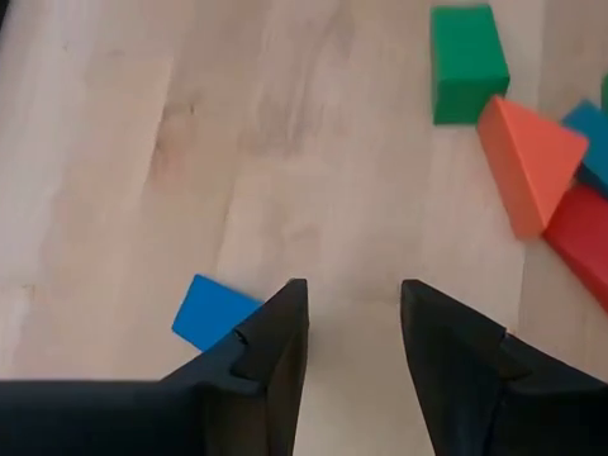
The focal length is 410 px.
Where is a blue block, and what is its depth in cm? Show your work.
Pixel: (209, 310)
Edges: (199, 348), (229, 288)
Size in pixels = √((229 - 199)² + (348 - 288)²) = 67 px
True size ≈ 3.0 cm
Distance from the camera = focal length × true size / size in pixels = 410 × 3.0 / 67 = 18.4 cm
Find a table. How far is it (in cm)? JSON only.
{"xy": [100, 190], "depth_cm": 21.2}
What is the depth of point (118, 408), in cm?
3.5
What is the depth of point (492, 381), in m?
0.062
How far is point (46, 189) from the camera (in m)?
0.215
